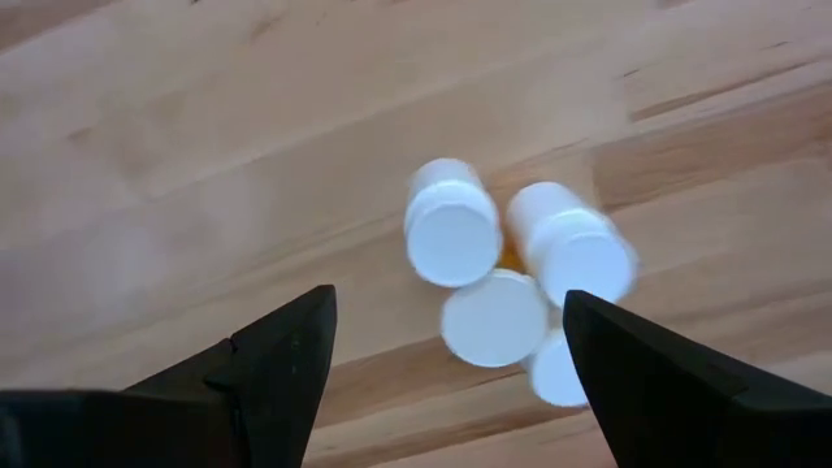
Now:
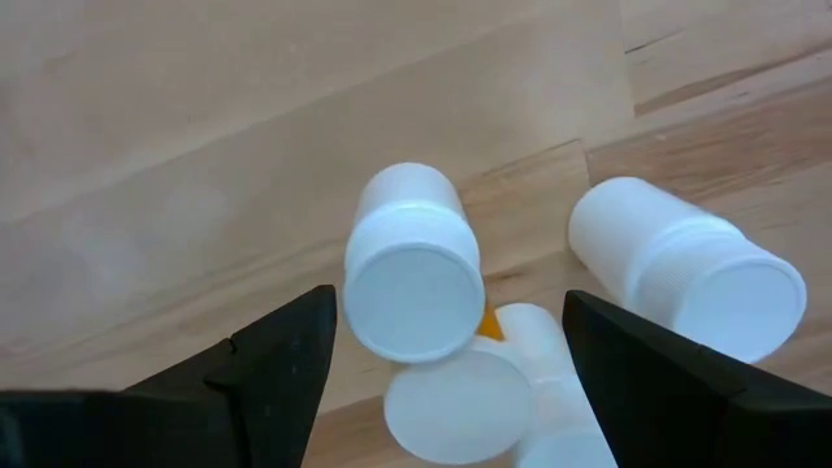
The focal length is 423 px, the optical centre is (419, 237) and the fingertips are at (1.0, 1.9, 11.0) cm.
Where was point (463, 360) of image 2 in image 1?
[491, 284]
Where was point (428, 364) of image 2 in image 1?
[469, 287]
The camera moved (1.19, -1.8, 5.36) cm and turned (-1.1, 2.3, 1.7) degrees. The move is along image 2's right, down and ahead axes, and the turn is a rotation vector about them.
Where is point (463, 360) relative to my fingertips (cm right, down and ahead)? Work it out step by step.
Match in image 1: (491, 284)
Lens distortion: small
Corrected for the turn = (491, 284) rotated by (1.1, -2.3, -1.7) degrees = (475, 274)
Disparity in y = 274 − 360 = -86 px
Pixels from centre = 274 − 237 = 37 px
Depth = (focal length × move down − pixels from centre × move ahead) / disparity = (423 × (-1.8) − 37 × 5.36) / (-86) = (-761.4 − 198.32) / (-86) = -959.72 / (-86) = 11.2 cm
Right of the camera = (x − centre x) × depth / focal length = (463 − 419) × 11.2 / 423 = 1.2 cm
Down from the camera = (y − centre y) × depth / focal length = (360 − 237) × 11.2 / 423 = 3.3 cm
Offset = (right, down, depth) − fingertips = (1.2, 3.3, 11.2) − (1.0, 1.9, 11.0) = (0.2, 1.4, 0.2) cm
Between the fingers? maybe
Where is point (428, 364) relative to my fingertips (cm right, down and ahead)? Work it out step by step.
Match in image 1: (469, 287)
Lens distortion: small
Corrected for the turn = (469, 287) rotated by (1.1, -2.3, -1.7) degrees = (453, 277)
Disparity in y = 277 − 364 = -87 px
Pixels from centre = 277 − 237 = 40 px
Depth = (focal length × move down − pixels from centre × move ahead) / disparity = (423 × (-1.8) − 40 × 5.36) / (-87) = (-761.4 − 214.4) / (-87) = -975.8 / (-87) = 11.2 cm
Right of the camera = (x − centre x) × depth / focal length = (428 − 419) × 11.2 / 423 = 0.2 cm
Down from the camera = (y − centre y) × depth / focal length = (364 − 237) × 11.2 / 423 = 3.4 cm
Offset = (right, down, depth) − fingertips = (0.2, 3.4, 11.2) − (1.0, 1.9, 11.0) = (-0.8, 1.5, 0.2) cm
Between the fingers? maybe
